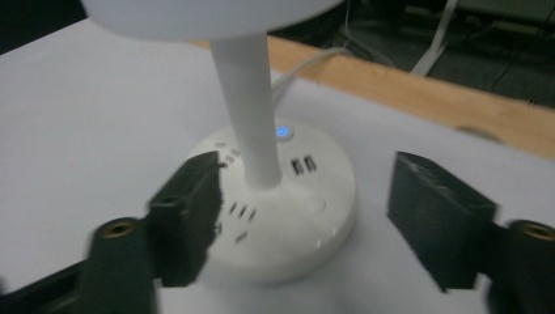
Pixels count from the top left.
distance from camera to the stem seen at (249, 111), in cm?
13.0 centimetres.

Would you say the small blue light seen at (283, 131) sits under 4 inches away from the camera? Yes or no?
No.

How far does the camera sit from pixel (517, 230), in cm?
6.3 centimetres.

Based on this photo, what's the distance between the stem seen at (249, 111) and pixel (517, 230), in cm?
10.1 centimetres.

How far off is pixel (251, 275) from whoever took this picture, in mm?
150 millimetres.

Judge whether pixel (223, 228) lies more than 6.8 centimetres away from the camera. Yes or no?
Yes.

